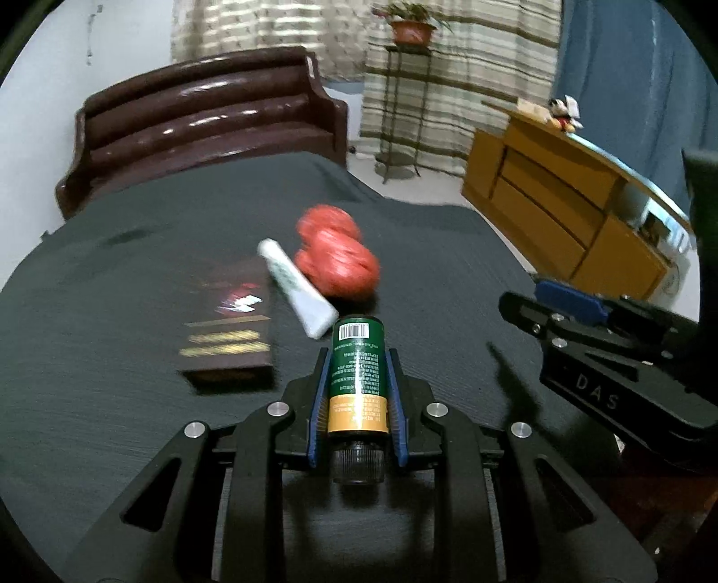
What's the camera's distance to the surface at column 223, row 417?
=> 13 centimeters
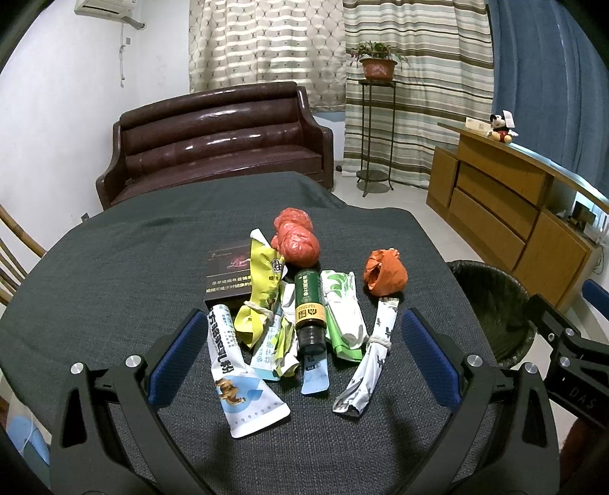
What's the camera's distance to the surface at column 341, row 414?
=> 12 centimeters
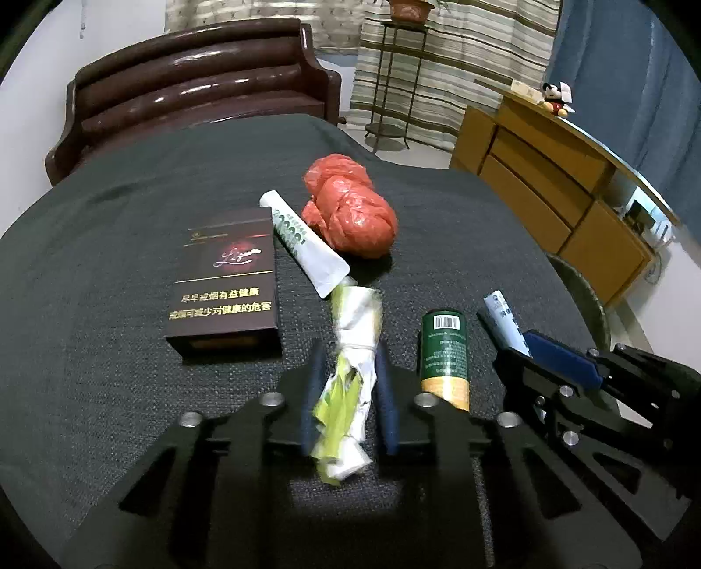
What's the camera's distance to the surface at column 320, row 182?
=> 16 centimeters
